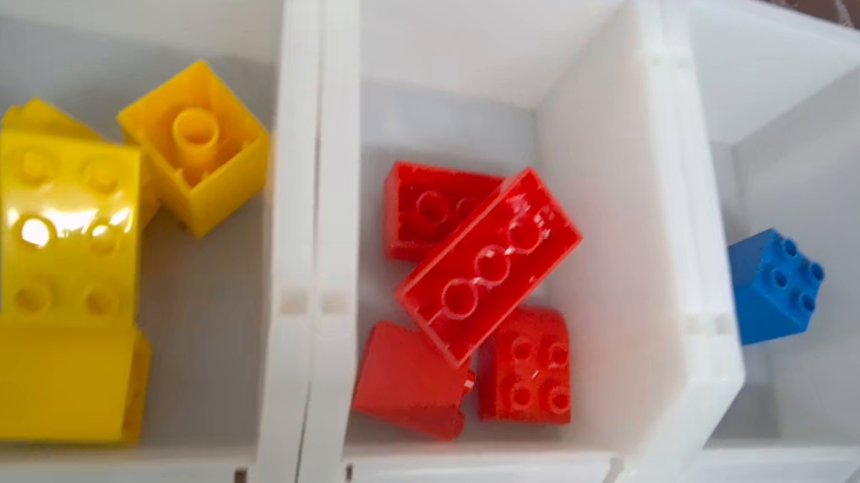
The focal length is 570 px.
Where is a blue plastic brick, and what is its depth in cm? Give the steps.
Location: (778, 280)
Endpoints: (771, 230), (786, 335)
Apparent size = √((786 - 771)² + (335 - 230)²) = 106 px
Actual size ≈ 4.3 cm
Distance = focal length · actual size / apparent size = 570 · 4.3 / 106 = 23.1 cm
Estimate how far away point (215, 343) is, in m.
0.203
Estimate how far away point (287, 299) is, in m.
0.139
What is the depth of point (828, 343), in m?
0.254
